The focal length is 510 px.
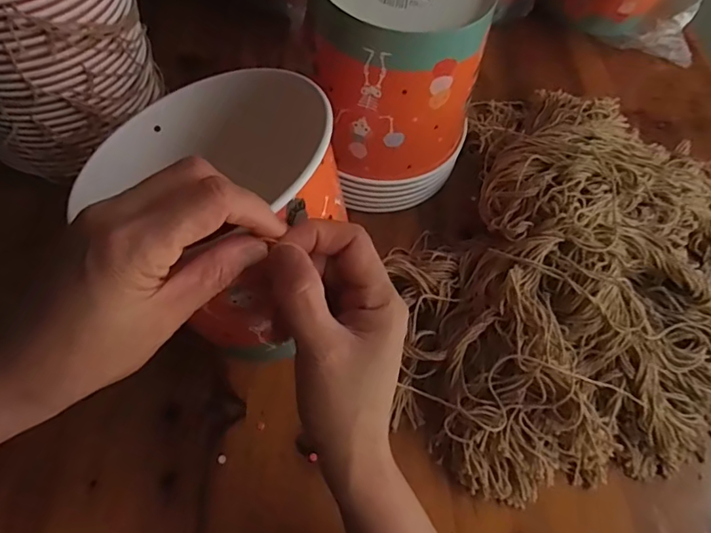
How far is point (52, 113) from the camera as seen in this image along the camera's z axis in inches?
14.94

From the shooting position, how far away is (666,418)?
377 millimetres

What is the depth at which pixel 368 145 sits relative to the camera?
0.40m

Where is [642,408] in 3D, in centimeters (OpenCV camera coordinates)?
(20.0, 9.9, 37.3)

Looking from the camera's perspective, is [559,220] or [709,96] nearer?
[559,220]

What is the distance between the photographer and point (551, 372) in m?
0.35

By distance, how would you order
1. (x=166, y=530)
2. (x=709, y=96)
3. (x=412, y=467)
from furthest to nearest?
1. (x=709, y=96)
2. (x=412, y=467)
3. (x=166, y=530)

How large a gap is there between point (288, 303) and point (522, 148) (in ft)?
0.98

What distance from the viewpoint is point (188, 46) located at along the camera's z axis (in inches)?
21.01

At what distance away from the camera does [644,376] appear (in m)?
0.37

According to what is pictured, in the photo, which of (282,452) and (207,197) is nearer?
(207,197)

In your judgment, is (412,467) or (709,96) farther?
(709,96)

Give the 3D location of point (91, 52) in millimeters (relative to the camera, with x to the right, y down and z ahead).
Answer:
(-198, -160, 364)

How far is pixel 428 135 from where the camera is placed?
396mm

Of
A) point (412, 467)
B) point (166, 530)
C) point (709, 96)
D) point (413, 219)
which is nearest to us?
point (166, 530)

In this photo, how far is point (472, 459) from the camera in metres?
0.36

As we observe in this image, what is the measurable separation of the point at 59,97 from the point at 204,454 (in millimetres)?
288

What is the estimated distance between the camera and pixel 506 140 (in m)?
0.47

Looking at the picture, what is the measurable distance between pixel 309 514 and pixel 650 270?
0.32 m

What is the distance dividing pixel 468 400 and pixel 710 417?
186 millimetres

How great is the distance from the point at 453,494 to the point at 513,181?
0.803 ft

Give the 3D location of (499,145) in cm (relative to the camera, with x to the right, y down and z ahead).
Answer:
(13.0, -11.2, 47.3)

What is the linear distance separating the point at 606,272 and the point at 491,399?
128 millimetres
